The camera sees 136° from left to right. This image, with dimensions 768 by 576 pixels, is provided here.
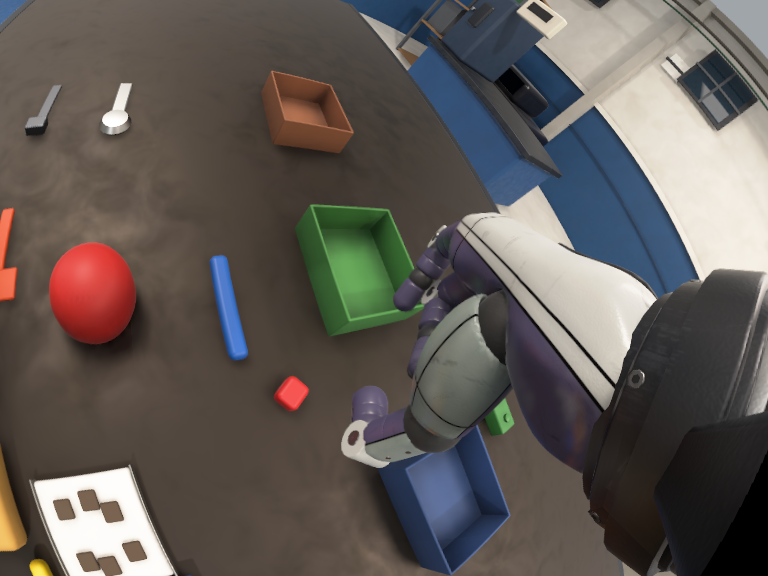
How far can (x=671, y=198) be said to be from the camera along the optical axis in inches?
115.72

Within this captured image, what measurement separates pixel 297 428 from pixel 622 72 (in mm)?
5336

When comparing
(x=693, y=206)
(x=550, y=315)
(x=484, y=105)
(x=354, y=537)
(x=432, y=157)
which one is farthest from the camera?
(x=693, y=206)

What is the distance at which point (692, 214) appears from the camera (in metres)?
2.74

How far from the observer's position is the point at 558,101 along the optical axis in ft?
12.83

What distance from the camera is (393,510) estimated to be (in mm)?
268

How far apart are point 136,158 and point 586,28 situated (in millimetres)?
5981

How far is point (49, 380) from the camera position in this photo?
0.477 feet

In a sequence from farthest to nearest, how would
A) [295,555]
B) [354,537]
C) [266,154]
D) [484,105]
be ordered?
[484,105] → [266,154] → [354,537] → [295,555]

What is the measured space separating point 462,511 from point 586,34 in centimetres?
596.5

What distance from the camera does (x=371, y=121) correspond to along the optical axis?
0.57 metres

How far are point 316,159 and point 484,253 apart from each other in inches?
15.42

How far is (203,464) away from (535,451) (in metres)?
0.46

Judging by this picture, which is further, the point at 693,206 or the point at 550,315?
the point at 693,206

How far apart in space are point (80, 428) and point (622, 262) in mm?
4959

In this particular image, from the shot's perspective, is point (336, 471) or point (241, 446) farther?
point (336, 471)

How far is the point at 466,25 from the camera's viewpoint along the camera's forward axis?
2371 mm

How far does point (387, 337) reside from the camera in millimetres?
362

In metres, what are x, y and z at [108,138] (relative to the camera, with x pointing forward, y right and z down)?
(0.246, -0.315, -0.171)

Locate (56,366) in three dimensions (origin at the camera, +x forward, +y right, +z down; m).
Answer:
(0.154, -0.255, 0.061)

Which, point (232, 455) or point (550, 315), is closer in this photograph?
point (550, 315)

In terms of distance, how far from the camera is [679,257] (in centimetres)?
296.1

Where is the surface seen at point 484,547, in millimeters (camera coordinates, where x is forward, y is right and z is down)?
(297, 125, 322)
